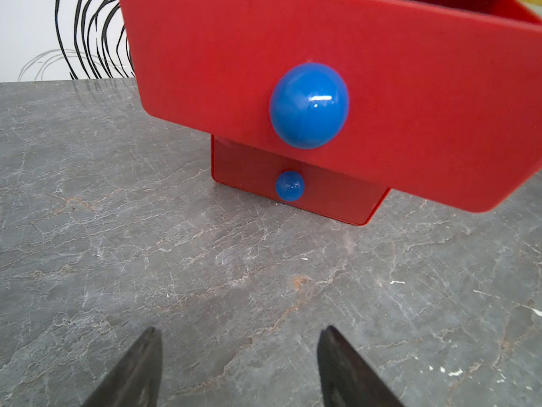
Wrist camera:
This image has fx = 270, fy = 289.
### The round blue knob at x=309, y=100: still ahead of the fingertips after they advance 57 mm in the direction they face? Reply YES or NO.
NO

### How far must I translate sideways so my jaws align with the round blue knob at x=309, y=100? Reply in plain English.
25 mm to the right, more or less.

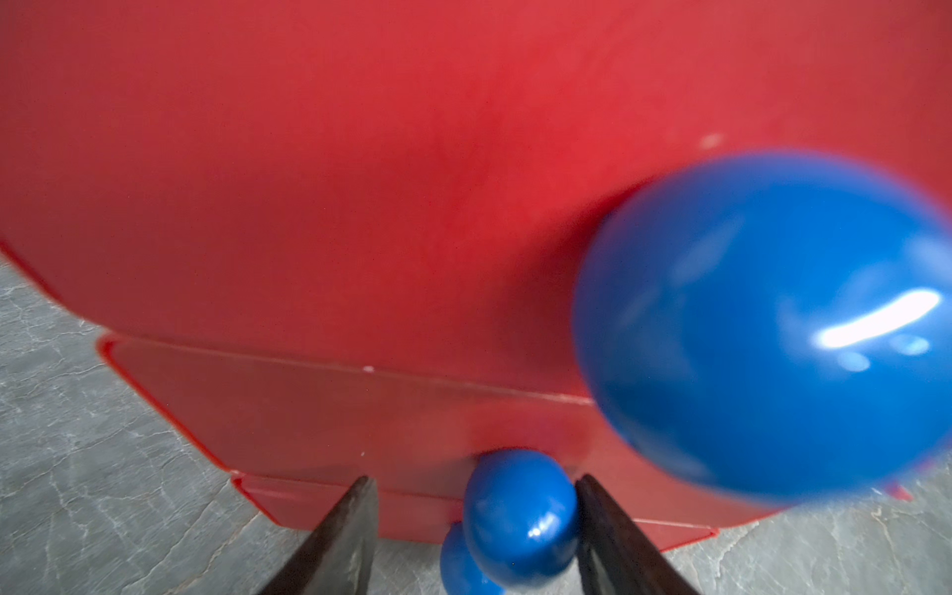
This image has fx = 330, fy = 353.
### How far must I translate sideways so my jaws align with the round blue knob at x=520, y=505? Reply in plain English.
11 mm to the right, more or less.

